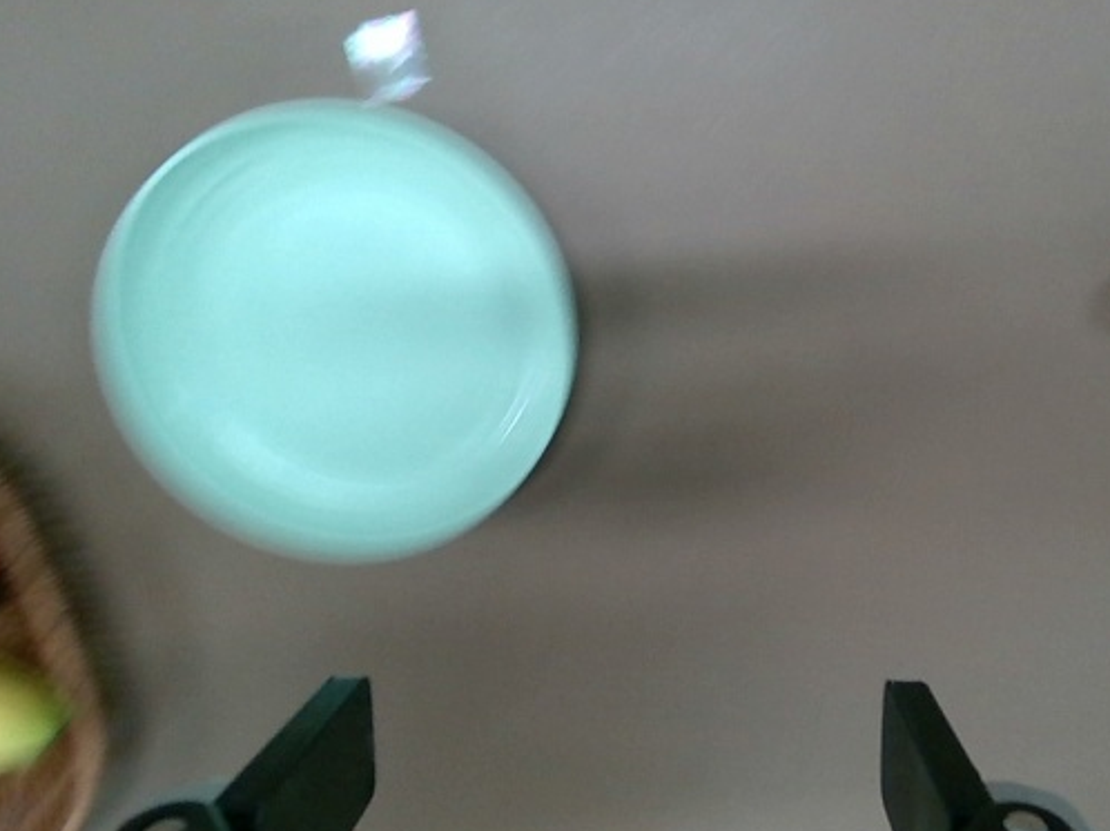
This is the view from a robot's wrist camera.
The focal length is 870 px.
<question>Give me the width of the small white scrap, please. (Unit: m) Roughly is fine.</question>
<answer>0.03</answer>
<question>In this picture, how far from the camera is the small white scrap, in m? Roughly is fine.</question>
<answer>0.36</answer>
